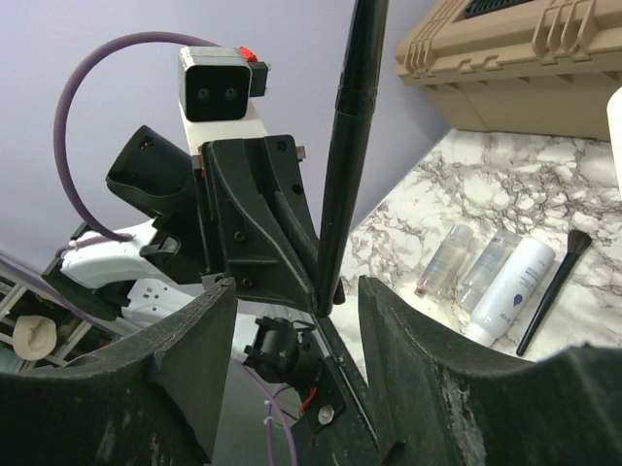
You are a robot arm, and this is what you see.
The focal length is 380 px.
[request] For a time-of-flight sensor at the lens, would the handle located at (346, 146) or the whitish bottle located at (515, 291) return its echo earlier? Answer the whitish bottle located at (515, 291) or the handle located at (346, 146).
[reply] the handle
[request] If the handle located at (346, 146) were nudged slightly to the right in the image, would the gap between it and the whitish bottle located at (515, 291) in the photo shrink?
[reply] yes
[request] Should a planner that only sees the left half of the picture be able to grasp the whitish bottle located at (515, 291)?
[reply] no
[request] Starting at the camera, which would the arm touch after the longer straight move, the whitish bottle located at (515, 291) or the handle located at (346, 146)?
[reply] the whitish bottle
